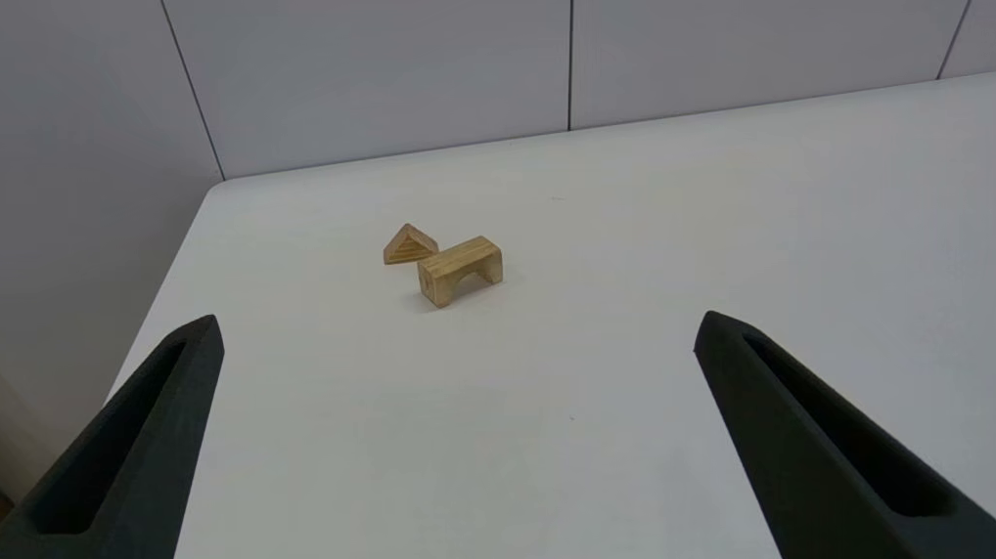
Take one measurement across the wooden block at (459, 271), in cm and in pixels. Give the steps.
Actual size ~ 6.6 cm
Edges: (421, 287), (501, 255)
Size in pixels = sqrt((501 - 421)**2 + (287 - 255)**2) = 86 px
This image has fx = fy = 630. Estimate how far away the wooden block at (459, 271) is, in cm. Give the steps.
Depth = focal length * actual size / size in pixels = 630 * 6.6 / 86 = 48.3 cm
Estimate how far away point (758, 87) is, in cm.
68.5
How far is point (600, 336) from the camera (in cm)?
44.0
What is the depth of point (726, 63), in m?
0.667
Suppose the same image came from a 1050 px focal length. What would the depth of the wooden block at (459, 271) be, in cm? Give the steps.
Depth = focal length * actual size / size in pixels = 1050 * 6.6 / 86 = 80.6 cm
